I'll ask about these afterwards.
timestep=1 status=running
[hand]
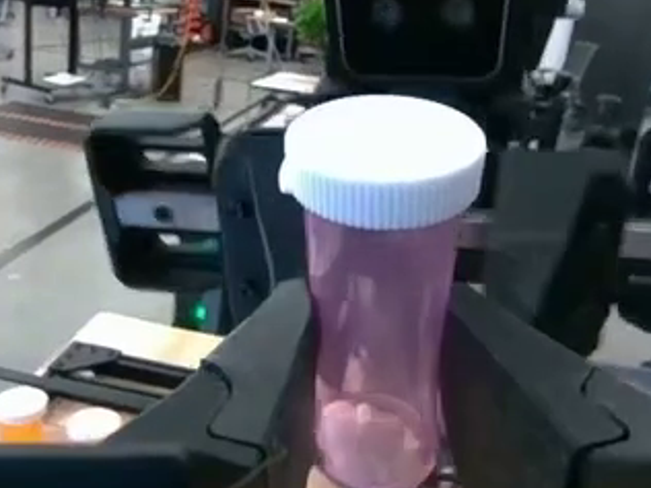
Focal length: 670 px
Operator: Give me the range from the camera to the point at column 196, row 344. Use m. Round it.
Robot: Looks like 0.8 m.
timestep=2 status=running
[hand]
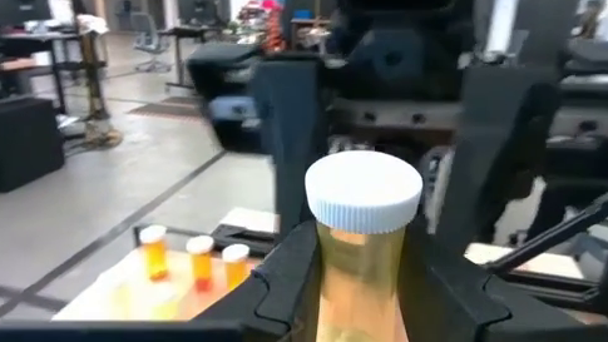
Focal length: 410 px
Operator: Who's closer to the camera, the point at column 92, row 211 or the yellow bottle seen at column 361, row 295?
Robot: Looks like the yellow bottle seen at column 361, row 295.
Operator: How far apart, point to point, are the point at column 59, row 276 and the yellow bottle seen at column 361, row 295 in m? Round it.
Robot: Approximately 2.4 m.
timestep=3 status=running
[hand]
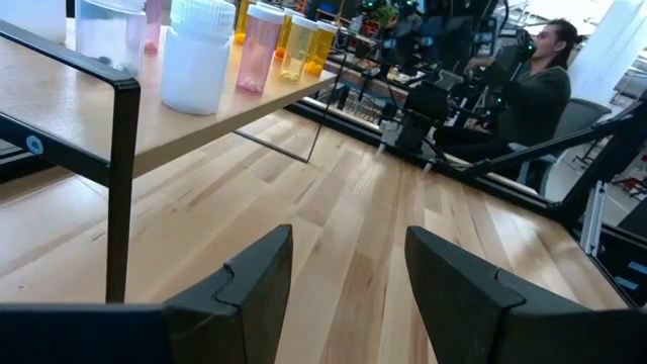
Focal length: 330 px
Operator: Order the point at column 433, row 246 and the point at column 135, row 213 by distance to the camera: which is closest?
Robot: The point at column 433, row 246 is closest.
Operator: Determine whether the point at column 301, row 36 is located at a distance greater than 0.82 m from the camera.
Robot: no
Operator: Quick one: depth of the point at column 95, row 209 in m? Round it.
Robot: Roughly 0.3 m from the viewpoint.
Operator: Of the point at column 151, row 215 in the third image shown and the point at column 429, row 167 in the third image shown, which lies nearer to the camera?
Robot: It's the point at column 151, row 215 in the third image shown.
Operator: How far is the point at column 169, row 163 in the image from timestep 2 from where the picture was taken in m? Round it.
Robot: Somewhere near 3.5 m.
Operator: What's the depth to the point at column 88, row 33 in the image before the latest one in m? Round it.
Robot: Close to 3.9 m.
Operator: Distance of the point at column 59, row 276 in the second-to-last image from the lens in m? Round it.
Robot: Approximately 2.1 m.
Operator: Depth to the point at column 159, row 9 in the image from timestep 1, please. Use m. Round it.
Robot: 5.3 m, roughly.
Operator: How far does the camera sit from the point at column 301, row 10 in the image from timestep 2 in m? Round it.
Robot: About 5.4 m.
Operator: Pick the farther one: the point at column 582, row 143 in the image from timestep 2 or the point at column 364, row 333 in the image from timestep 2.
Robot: Looks like the point at column 582, row 143 in the image from timestep 2.
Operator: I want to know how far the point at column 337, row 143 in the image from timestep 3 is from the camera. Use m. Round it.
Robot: The camera is 0.7 m from the point at column 337, row 143 in the image from timestep 3.
